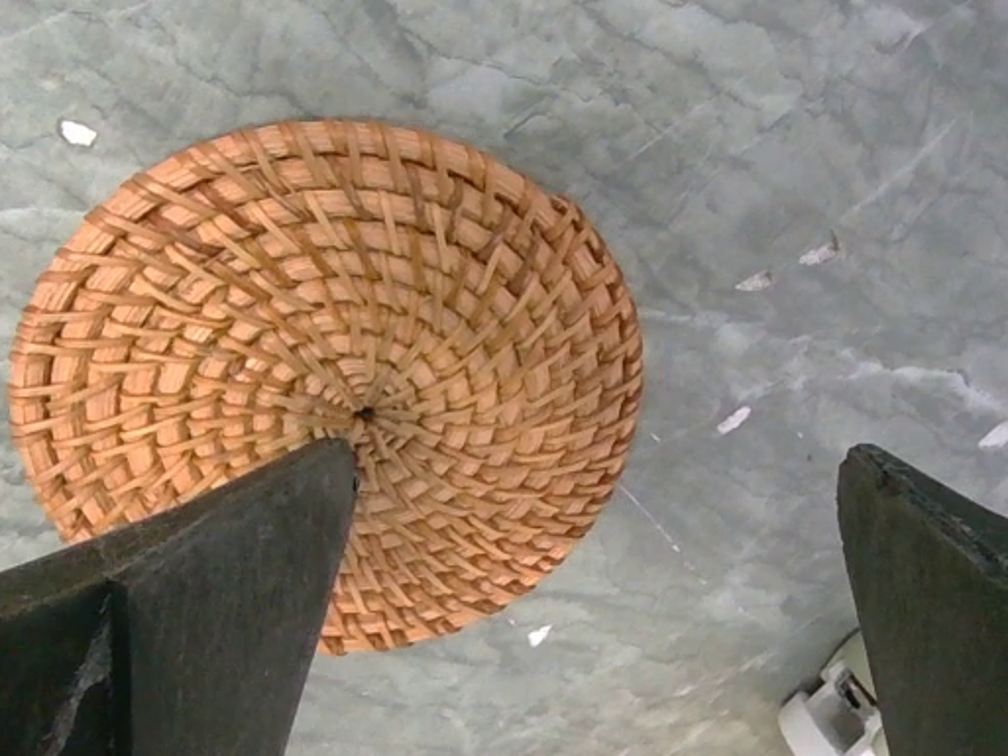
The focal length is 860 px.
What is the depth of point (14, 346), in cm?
13.4
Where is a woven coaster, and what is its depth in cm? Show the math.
Pixel: (331, 279)
Edges: (58, 253), (612, 492)
Size in the image = sqrt((612 - 58)**2 + (492 - 253)**2) = 603 px
Real size ~ 10.3 cm
Depth = focal length * real size / size in the image = 860 * 10.3 / 603 = 14.7 cm
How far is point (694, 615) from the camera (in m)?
0.21
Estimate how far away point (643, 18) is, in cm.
14.2
